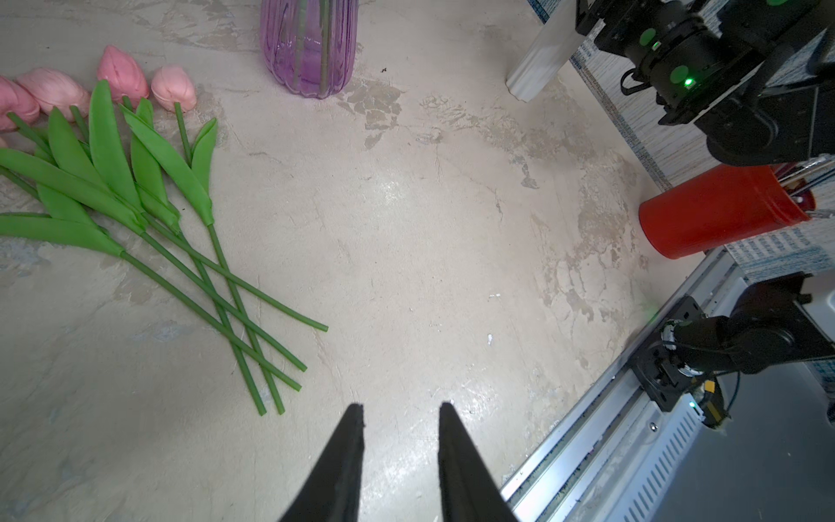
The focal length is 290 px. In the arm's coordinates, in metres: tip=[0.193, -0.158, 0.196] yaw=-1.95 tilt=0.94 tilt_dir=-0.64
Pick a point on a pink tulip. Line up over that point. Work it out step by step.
Pink tulip: pixel (172, 85)
Where the gripper would land: (335, 405)
Gap right in the picture ≈ -0.178 m
Gap up in the picture ≈ 0.256 m
Picture right, in the arm's axes = (cos(yaw), sin(yaw)) = (cos(-1.95), sin(-1.95)) = (-0.370, -0.929)
Picture up, in the arm's axes = (-sin(yaw), cos(yaw)) = (0.929, -0.370)
Move = gap right × picture right + gap up × picture up = -0.178 × (-0.370, -0.929) + 0.256 × (0.929, -0.370) = (0.304, 0.071) m
Goal = tip + move = (0.193, -0.158) + (0.304, 0.071) = (0.497, -0.087) m
Distance to move = √(0.304² + 0.071²) = 0.312 m
Lined up before the move (within 0.02 m)? 0.312 ≥ 0.02, so no
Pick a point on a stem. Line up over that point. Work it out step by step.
Stem: pixel (126, 256)
Where the gripper would land: (335, 405)
Gap right in the picture ≈ -0.176 m
Gap up in the picture ≈ 0.103 m
Picture right, in the arm's axes = (cos(yaw), sin(yaw)) = (cos(-1.95), sin(-1.95)) = (-0.370, -0.929)
Picture up, in the arm's axes = (-sin(yaw), cos(yaw)) = (0.929, -0.370)
Move = gap right × picture right + gap up × picture up = -0.176 × (-0.370, -0.929) + 0.103 × (0.929, -0.370) = (0.161, 0.125) m
Goal = tip + move = (0.193, -0.158) + (0.161, 0.125) = (0.354, -0.033) m
Distance to move = √(0.161² + 0.125²) = 0.204 m
Lined up before the move (within 0.02 m)? 0.204 ≥ 0.02, so no
